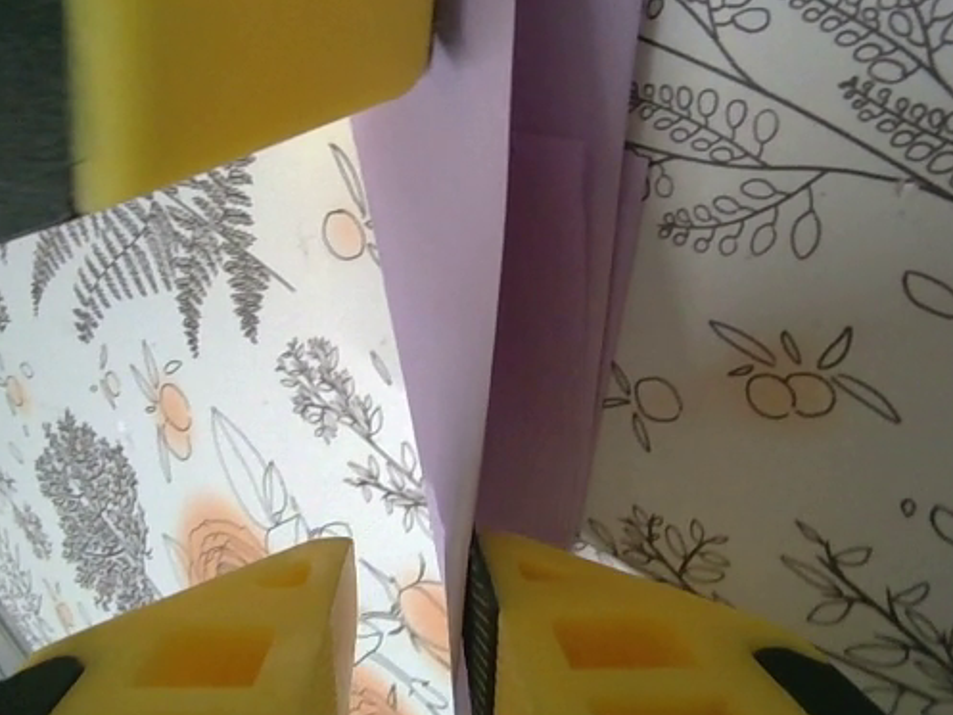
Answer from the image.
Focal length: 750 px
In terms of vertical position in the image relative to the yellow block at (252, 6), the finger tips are further down.
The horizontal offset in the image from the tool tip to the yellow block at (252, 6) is 1.4 centimeters to the left.
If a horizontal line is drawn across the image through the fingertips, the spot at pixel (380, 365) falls above it.
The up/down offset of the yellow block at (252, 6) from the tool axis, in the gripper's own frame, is 6.6 centimeters up.
